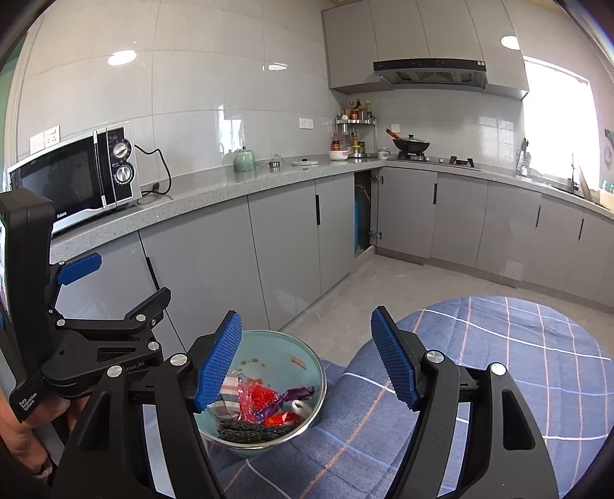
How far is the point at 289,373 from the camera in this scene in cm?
40.4

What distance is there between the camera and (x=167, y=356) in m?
0.651

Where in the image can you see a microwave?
(77, 177)

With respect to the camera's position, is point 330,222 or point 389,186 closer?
point 330,222

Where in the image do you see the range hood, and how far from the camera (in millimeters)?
(430,71), 1219 millimeters

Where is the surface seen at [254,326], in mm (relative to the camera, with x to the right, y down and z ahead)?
(-214, 320, 973)

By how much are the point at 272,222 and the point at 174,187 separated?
0.483 m

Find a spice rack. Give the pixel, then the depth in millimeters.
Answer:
(355, 131), 2138 millimeters

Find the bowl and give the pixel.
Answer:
(265, 388)

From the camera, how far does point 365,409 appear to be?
22.5cm

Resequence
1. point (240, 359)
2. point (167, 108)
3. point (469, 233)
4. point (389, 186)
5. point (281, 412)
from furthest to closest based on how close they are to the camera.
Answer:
point (389, 186), point (469, 233), point (167, 108), point (240, 359), point (281, 412)

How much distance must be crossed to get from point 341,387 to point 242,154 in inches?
51.43

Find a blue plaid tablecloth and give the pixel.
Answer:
(528, 351)

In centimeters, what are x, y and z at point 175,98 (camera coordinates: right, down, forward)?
(-68.3, -81.1, 92.6)

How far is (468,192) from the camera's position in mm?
1305

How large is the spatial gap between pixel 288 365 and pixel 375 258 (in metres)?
1.635

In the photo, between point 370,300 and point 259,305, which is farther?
point 370,300

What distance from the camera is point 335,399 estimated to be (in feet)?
0.809

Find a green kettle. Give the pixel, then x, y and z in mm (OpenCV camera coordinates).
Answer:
(245, 159), at (-342, -533, 1276)

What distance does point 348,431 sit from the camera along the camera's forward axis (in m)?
0.200

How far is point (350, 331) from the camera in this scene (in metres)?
1.176

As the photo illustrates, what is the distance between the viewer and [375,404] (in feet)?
0.756

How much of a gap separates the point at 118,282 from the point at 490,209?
1968 millimetres
